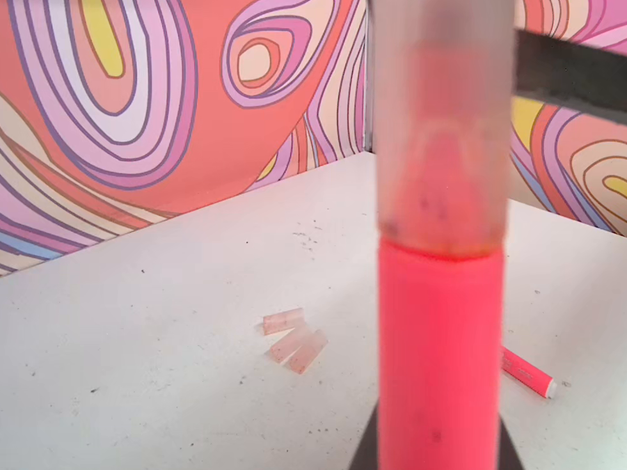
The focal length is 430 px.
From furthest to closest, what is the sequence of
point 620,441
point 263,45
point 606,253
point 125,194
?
point 263,45 > point 125,194 > point 606,253 > point 620,441

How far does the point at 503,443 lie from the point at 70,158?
61.6 cm

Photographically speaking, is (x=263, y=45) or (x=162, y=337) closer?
(x=162, y=337)

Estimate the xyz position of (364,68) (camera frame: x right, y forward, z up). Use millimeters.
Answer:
(102, 848, 318)

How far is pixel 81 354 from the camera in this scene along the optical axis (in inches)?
17.54

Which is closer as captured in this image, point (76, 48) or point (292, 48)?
point (76, 48)

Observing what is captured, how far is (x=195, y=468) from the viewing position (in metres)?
0.34

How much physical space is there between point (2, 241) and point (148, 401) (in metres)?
0.30

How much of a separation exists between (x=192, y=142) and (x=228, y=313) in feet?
0.98

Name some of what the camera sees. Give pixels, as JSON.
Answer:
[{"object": "pale cap", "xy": [441, 24]}]

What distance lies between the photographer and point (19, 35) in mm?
526

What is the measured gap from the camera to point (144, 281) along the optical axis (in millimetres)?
530

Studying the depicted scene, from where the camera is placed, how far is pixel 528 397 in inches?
13.55

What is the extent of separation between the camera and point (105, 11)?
561 millimetres

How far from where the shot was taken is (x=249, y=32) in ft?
2.21

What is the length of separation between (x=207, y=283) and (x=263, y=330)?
0.337 ft

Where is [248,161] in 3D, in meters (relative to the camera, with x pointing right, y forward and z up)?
(-0.098, 0.747, 0.116)

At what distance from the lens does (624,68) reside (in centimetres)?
6.2
